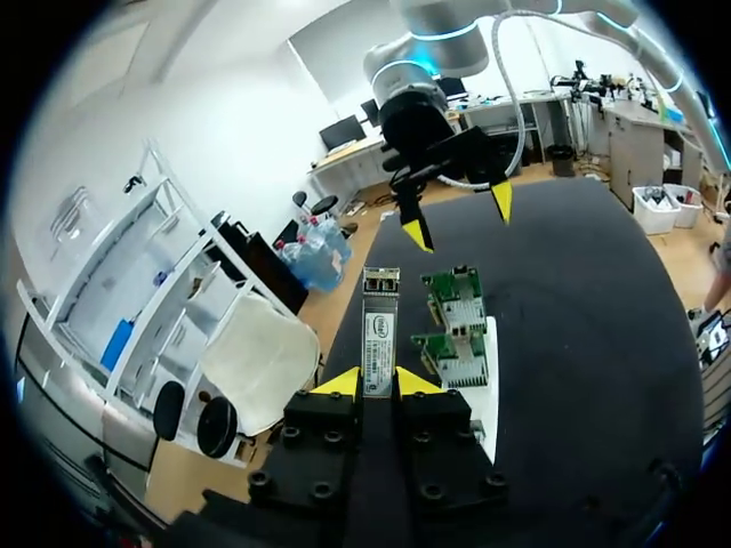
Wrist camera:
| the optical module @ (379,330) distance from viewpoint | 4 inches |
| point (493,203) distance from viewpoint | 21 inches |
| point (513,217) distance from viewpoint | 19 inches |
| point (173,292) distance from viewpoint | 48 inches |
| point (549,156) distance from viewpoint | 74 inches |
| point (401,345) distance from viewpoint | 15 inches |
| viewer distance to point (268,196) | 85 inches |
